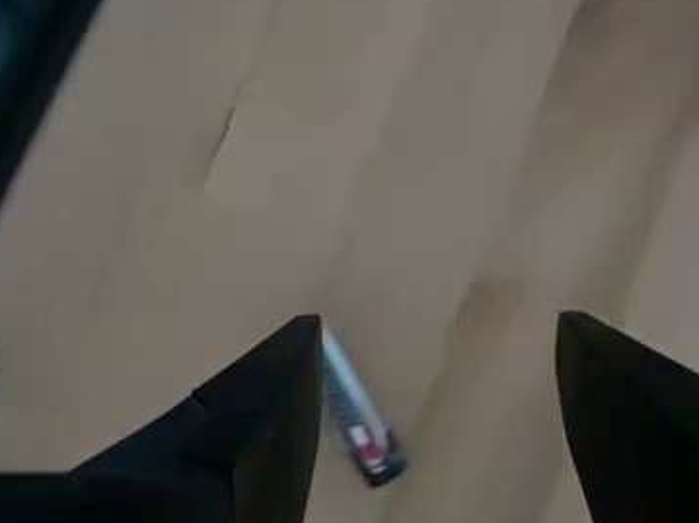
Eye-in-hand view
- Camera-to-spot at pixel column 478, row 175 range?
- 20.8 centimetres
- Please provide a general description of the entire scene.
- Two black gripper fingers extend into the view above a pale surface with a wood-like grain. A small, slender object with a dark end and red and white markings lies beside the left finger. The edge of something dark is visible in the upper left corner.
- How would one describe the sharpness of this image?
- Soft and somewhat blurry.
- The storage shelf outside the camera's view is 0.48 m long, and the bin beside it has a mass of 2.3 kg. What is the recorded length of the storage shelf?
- The storage shelf is recorded as 0.48 m long.
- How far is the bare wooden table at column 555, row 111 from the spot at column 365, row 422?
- 11.9 centimetres
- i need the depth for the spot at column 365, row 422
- 19.5 centimetres
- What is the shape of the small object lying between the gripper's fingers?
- The object is long, narrow and roughly straight, like a short stick.
